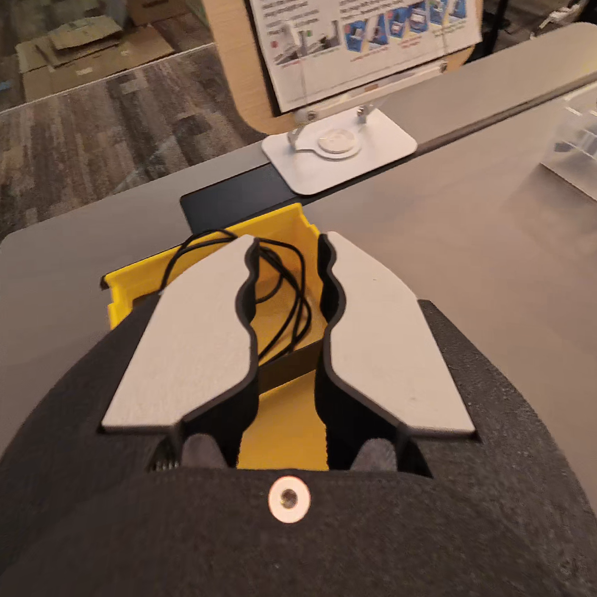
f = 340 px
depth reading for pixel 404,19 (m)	0.366
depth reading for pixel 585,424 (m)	0.339
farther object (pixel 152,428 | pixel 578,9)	pixel 578,9
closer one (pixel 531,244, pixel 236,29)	pixel 236,29
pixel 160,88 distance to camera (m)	2.036
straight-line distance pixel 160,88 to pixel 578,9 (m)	2.715
